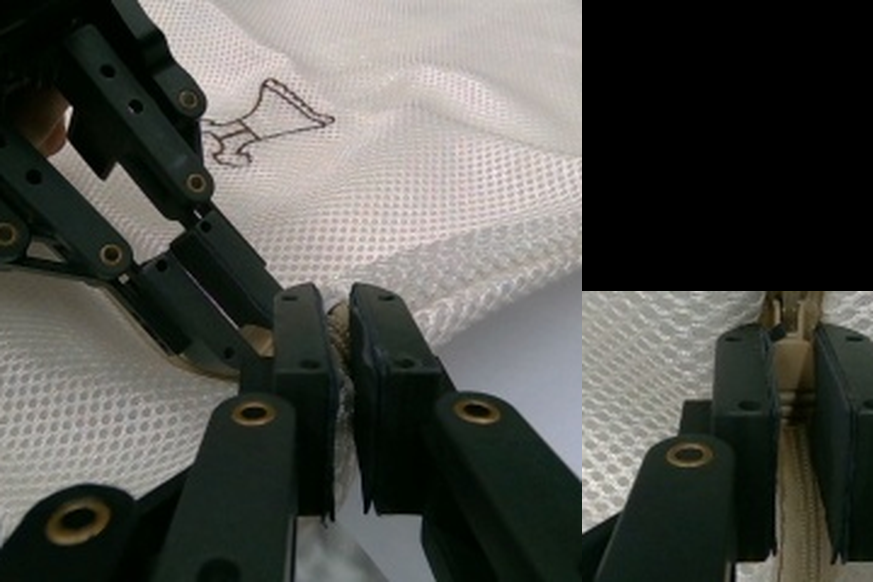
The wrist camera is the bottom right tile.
Query: Roughly how far is the beige zipper tape seen at (799, 558) from the point at (630, 314) in the actual scene? [cm] Round it. Just the number.
Result: 7
Query: Is the beige zipper tape seen at (799, 558) further away from the camera than the point at (666, 430)? (yes/no)
Result: No.
Query: Tell me the distance from the camera to the point at (671, 299). [cm] Round it. Just the number.
Result: 12
Query: Quick one: depth of the point at (864, 377)? [cm] Round it. Just the number.
Result: 8
